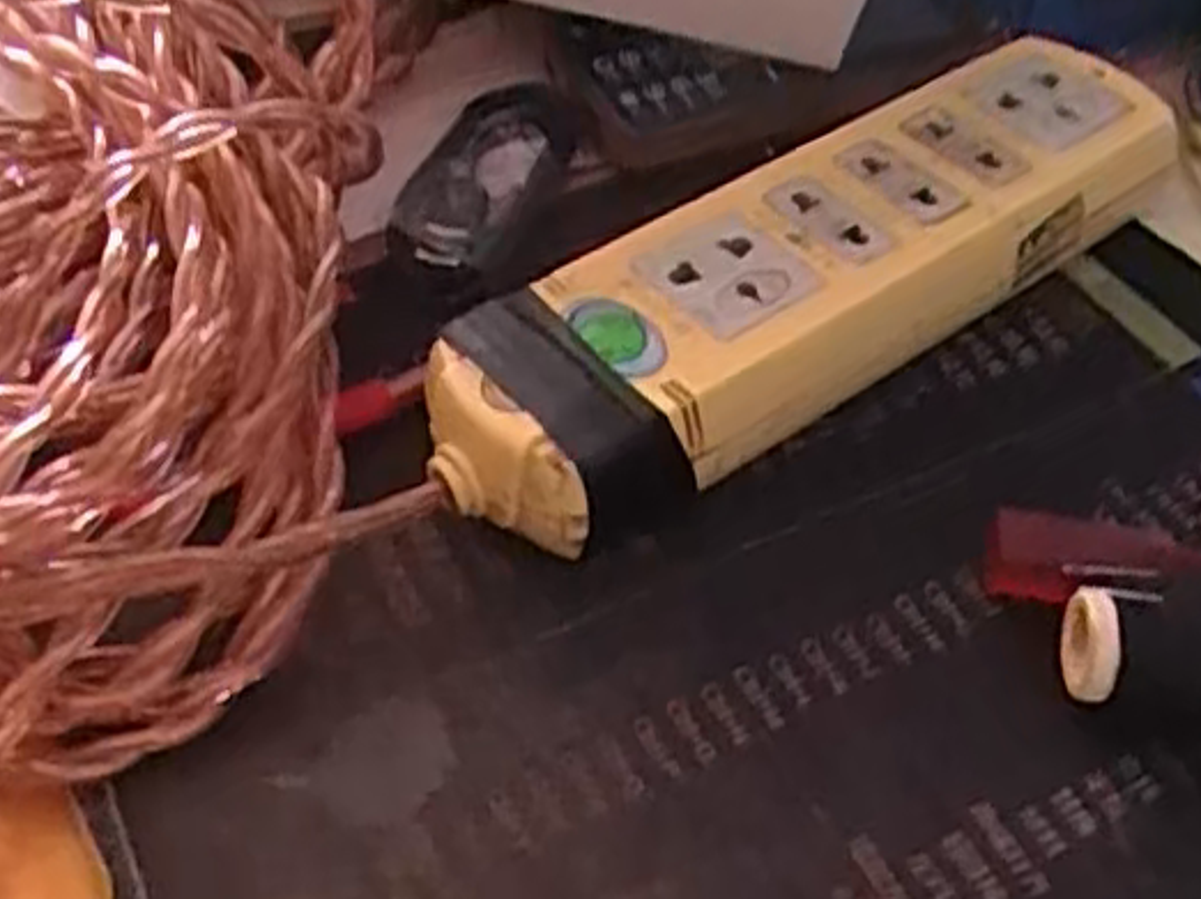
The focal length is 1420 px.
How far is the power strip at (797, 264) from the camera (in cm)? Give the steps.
Edges: (433, 481), (1170, 108)
Actual size ≈ 20.0 cm
Apparent size = √((1170 - 433)² + (481 - 108)²) = 826 px
Depth = focal length × actual size / apparent size = 1420 × 20.0 / 826 = 34.4 cm
